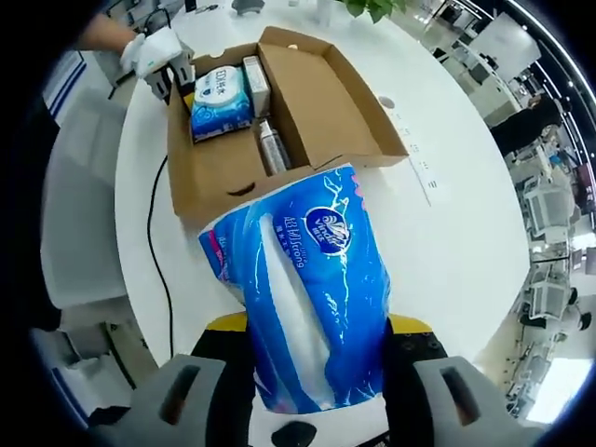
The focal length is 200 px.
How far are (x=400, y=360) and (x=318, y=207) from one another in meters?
0.072

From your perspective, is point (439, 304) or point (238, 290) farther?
point (439, 304)

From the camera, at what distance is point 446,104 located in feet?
1.430

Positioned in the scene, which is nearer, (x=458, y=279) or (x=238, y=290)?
(x=238, y=290)

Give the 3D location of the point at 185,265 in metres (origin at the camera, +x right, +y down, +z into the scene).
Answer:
(-0.180, 0.054, 0.230)

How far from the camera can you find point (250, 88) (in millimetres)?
232

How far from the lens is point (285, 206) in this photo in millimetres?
79

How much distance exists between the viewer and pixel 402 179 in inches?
12.83

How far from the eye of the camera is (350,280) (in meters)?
0.075

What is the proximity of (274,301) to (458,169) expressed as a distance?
0.515 meters

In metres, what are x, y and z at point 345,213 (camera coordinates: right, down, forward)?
(0.013, -0.006, 0.079)

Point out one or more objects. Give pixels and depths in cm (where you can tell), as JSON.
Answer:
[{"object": "potted plant", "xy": [368, 7]}, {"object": "open cardboard shoe box", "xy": [214, 172], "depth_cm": 25.8}, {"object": "black cable", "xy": [153, 254]}, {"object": "metal bottle", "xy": [272, 149], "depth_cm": 25.1}, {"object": "small white carton", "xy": [253, 73], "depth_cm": 23.2}]

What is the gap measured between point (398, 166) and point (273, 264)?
1.090 feet

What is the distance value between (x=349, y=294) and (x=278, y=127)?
0.841 feet

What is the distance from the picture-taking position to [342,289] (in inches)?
2.90

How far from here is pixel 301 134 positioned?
199mm

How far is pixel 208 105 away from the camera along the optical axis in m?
0.218

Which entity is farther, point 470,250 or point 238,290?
point 470,250
